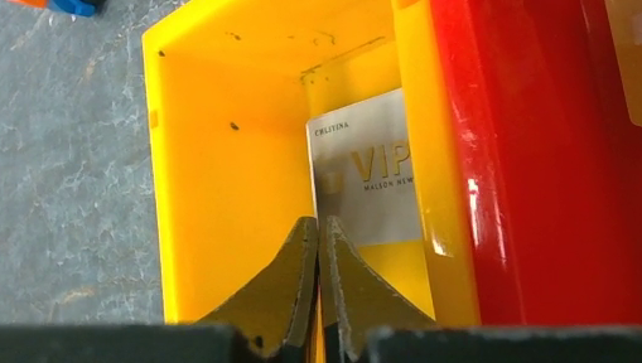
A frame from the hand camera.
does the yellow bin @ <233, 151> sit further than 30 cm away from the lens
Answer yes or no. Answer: no
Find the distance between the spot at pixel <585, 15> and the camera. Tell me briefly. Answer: Estimated at 16.5 cm.
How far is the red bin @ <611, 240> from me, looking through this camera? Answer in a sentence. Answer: Its depth is about 14.9 cm.
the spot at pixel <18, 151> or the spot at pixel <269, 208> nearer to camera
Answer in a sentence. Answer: Pretty sure it's the spot at pixel <269, 208>.
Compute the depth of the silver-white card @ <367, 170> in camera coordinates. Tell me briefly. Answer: Somewhere near 20.9 cm.
